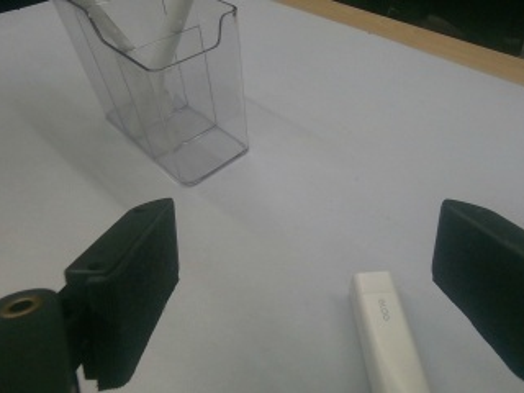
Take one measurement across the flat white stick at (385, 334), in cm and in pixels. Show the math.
True size ~ 2.2 cm
Opposite edges: (360, 341), (408, 329)
Size in pixels = sqrt((408 - 360)**2 + (341 - 329)**2) = 49 px
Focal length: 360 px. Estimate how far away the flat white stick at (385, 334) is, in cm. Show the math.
Depth = focal length * true size / size in pixels = 360 * 2.2 / 49 = 16.2 cm
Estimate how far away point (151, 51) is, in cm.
21.8
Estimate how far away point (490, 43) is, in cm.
161.1
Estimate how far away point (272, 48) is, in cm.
38.5
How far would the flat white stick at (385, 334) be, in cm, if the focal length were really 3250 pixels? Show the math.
Depth = focal length * true size / size in pixels = 3250 * 2.2 / 49 = 145.9 cm
